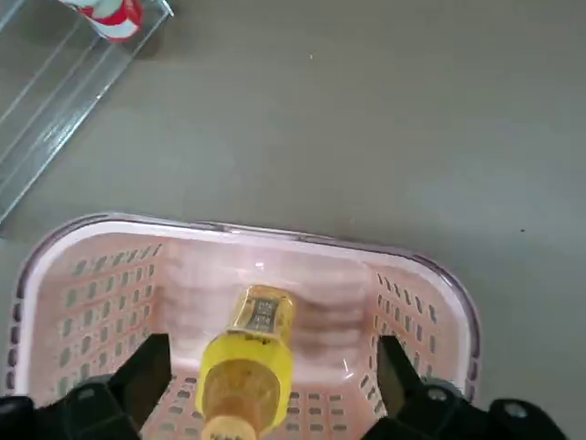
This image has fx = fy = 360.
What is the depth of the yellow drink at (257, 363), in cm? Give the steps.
Real size ≈ 5.8 cm
Edges: (201, 361), (292, 365)
Apparent size = √((292 - 201)² + (365 - 361)²) = 91 px
Distance = focal length × real size / apparent size = 360 × 5.8 / 91 = 22.9 cm
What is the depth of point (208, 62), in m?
0.385
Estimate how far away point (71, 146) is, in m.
0.389
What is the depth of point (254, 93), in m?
0.388
